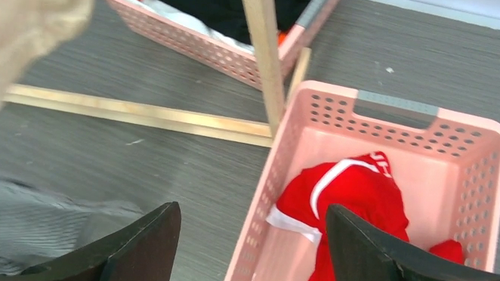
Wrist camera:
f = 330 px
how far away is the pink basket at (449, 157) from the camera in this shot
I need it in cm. around 37.0 cm
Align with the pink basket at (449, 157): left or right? right
